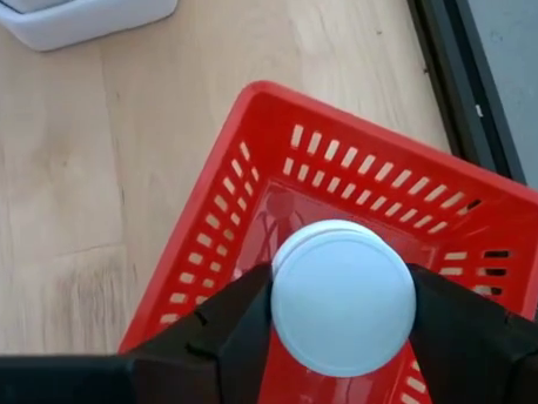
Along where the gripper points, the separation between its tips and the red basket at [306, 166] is 6.2 cm.
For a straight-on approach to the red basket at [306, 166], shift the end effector 0.8 cm left and 1.8 cm up.
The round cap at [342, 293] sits 2.2 cm from the gripper's fingertips.
